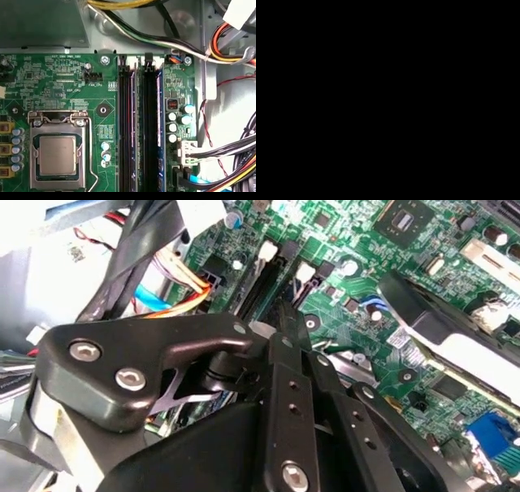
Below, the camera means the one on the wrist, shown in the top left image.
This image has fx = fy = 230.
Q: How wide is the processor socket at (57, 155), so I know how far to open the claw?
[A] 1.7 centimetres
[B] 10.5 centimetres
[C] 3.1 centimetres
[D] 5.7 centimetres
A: C
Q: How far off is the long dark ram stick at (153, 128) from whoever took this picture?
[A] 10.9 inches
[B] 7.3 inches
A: B
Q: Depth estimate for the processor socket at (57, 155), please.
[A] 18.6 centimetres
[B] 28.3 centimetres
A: A
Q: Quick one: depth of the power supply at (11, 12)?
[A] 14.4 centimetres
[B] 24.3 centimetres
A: A
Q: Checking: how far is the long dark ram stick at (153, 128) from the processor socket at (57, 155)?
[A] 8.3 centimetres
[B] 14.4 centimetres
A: A
